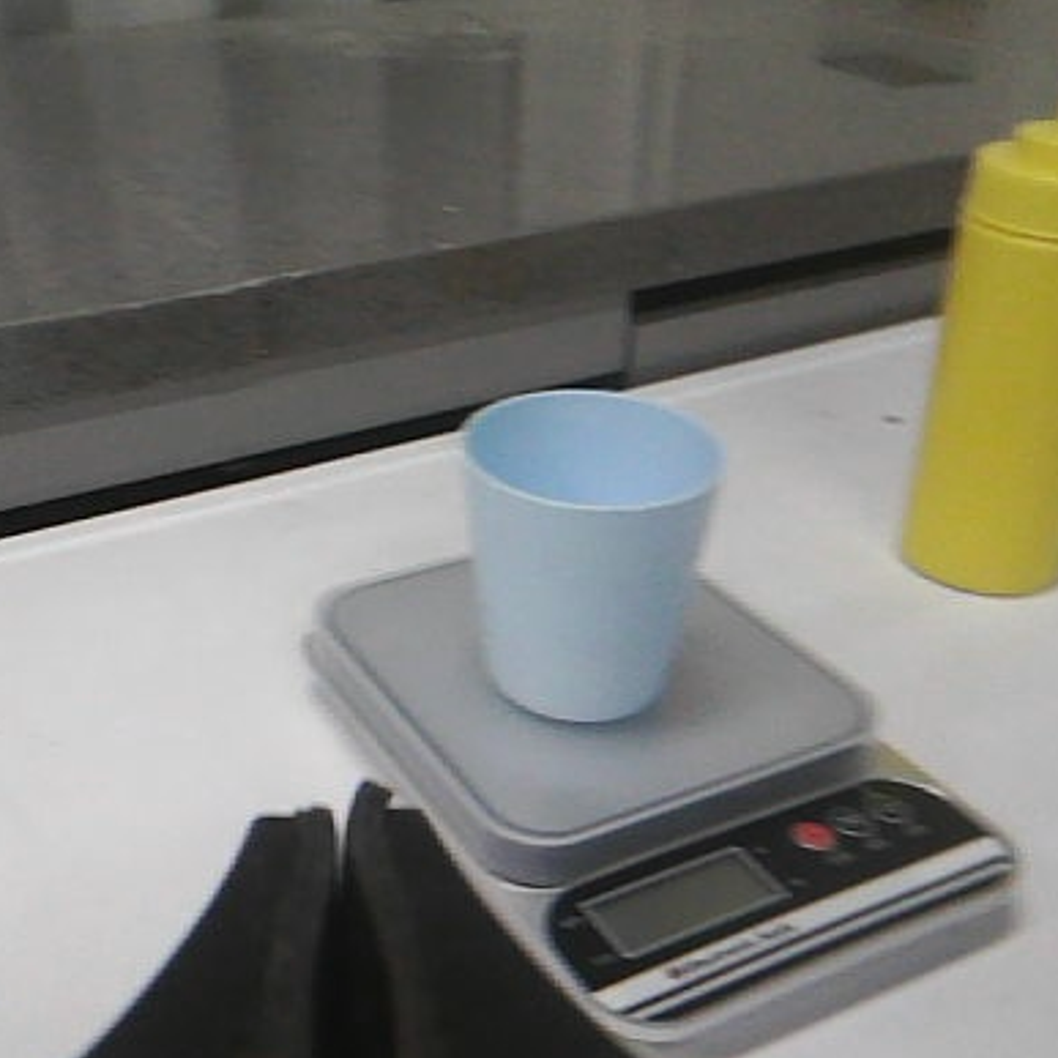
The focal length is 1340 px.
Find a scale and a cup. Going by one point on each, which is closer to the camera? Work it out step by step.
Scale: at (720, 862), depth ≈ 38.6 cm
Cup: at (602, 452), depth ≈ 42.8 cm
Comparison: 38.6 < 42.8
Closer to the camera: scale
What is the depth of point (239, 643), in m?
0.520
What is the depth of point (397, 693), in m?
0.431
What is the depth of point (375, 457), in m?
0.654
